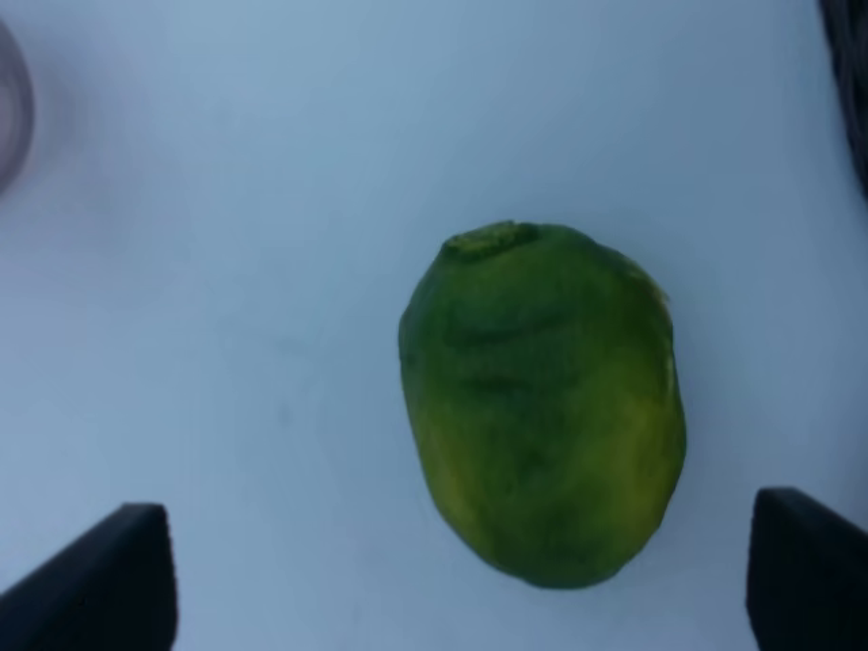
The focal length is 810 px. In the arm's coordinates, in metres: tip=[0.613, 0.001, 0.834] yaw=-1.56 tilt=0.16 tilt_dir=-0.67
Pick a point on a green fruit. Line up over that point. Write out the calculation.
Green fruit: at (541, 407)
Where the gripper would land: (416, 365)
Offset right in the picture ≈ 0.028 m
Offset up in the picture ≈ -0.007 m
Picture right, in the arm's axes = (cos(yaw), sin(yaw)) = (cos(-1.56), sin(-1.56)) = (0.011, -1.000)
Picture up, in the arm's axes = (-sin(yaw), cos(yaw)) = (1.000, 0.011)
Move = offset right × picture right + offset up × picture up = 0.028 × (0.011, -1.000) + (-0.007) × (1.000, 0.011) = (-0.007, -0.028) m
Target = tip + move = (0.613, 0.001) + (-0.007, -0.028) = (0.606, -0.027) m
Length of the move = √((-0.007)² + (-0.028)²) = 0.029 m
Lined up before the move (within 0.02 m)? 0.029 ≥ 0.02, so no
